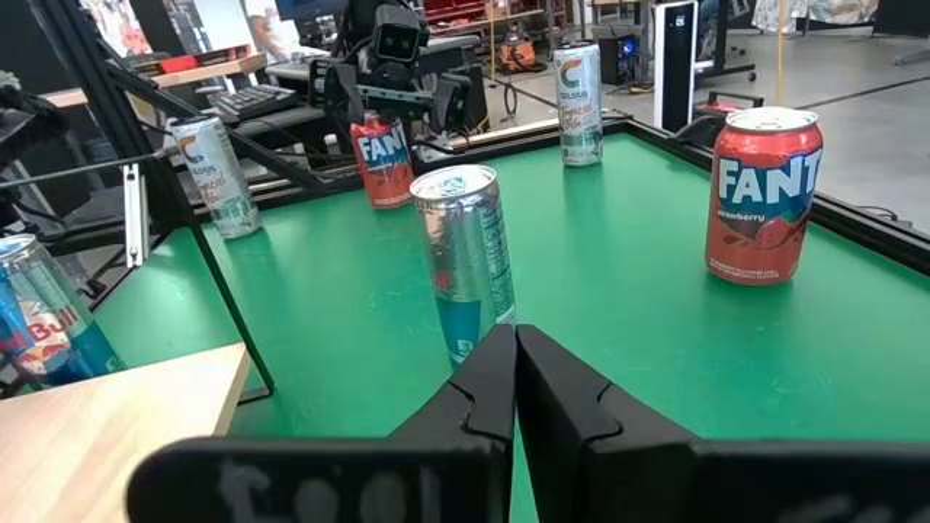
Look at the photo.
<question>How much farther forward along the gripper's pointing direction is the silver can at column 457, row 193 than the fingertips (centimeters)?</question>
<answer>16.9 cm</answer>
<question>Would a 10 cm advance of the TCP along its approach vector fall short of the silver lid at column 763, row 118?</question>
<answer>yes</answer>
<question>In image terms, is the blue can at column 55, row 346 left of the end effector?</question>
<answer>yes</answer>
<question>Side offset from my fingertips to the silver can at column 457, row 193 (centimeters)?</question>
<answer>1.7 cm left</answer>
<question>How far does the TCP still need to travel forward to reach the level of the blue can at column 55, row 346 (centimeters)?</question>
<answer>18.7 cm</answer>
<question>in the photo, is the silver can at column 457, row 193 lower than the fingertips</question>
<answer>no</answer>
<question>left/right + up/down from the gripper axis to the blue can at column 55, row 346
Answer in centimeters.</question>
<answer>29.9 cm left, then 11.2 cm down</answer>
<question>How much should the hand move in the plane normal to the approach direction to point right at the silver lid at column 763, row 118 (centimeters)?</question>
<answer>20.1 cm right, then 3.7 cm up</answer>
